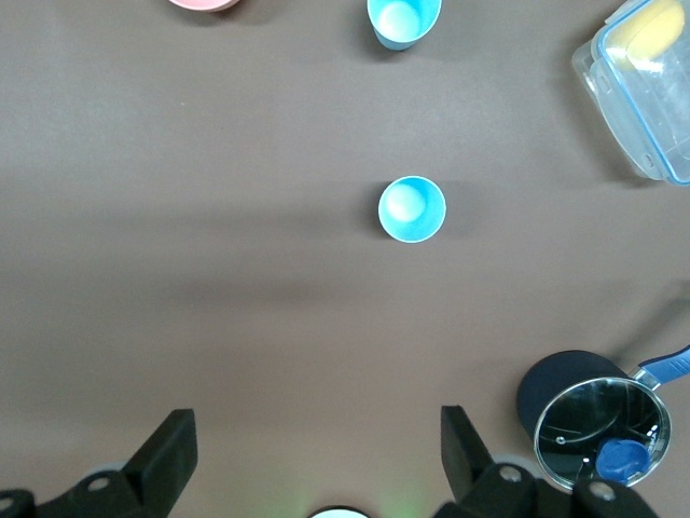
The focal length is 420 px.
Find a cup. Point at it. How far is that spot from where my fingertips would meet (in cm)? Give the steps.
Where the fingertips would meet: at (320, 412), depth: about 16.4 cm
Cup: at (401, 22), depth: about 53.0 cm
Forward = object depth - fingertip depth = 53.0 - 16.4 = 36.6 cm
Right of the fingertips: about 8.0 cm
Down from the fingertips: about -36.5 cm
Total distance = sqrt(forward^2 + right^2 + down^2) = sqrt(36.6^2 + 8.0^2 + (-36.5)^2) = 52.3 cm
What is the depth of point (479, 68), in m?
0.540
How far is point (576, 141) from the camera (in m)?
0.557
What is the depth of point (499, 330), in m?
0.617
